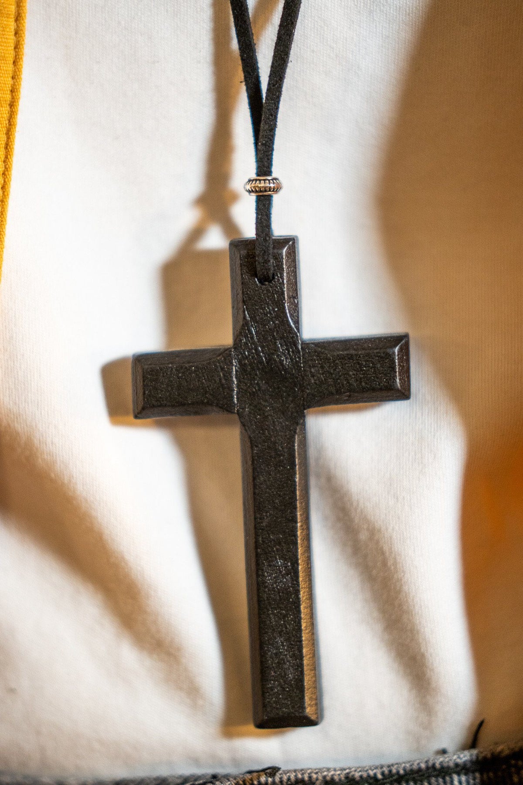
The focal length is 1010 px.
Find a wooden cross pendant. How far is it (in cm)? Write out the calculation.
Location: (273, 453)
Opposite edges: (273, 241), (285, 724)
Apparent size = sqrt((285 - 273)**2 + (724 - 241)**2) = 483 px
Actual size ~ 9.4 cm
Distance = focal length * actual size / apparent size = 1010 * 9.4 / 483 = 19.7 cm
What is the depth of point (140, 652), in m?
0.21
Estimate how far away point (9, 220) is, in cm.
20.4
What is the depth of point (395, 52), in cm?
19.9
